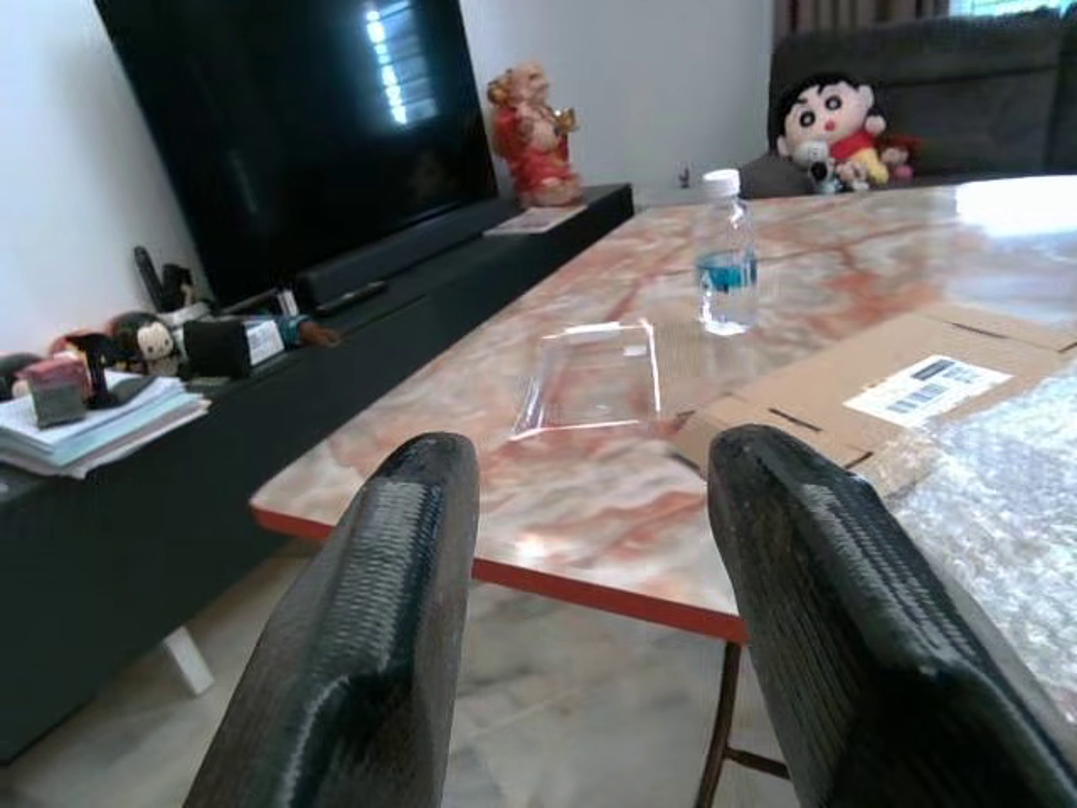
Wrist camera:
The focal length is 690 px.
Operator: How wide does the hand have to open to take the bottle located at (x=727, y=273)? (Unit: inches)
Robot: 1.9
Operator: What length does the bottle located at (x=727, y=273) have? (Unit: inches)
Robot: 5.4
